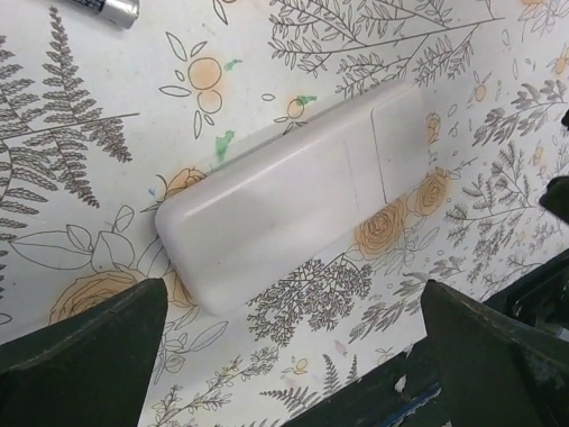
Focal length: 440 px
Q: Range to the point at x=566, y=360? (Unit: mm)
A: Looks like 77mm.
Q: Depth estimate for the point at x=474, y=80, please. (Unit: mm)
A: About 249mm.
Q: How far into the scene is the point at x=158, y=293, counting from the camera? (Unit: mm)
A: Depth: 144mm.
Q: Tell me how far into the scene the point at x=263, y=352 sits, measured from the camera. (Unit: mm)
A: Maybe 222mm.
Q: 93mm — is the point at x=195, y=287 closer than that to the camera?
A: no
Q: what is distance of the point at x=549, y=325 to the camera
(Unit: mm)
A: Around 426mm.
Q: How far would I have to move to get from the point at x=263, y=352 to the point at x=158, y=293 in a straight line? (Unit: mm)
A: Straight line: 95mm.
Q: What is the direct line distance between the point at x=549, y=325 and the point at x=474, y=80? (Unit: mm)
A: ~303mm
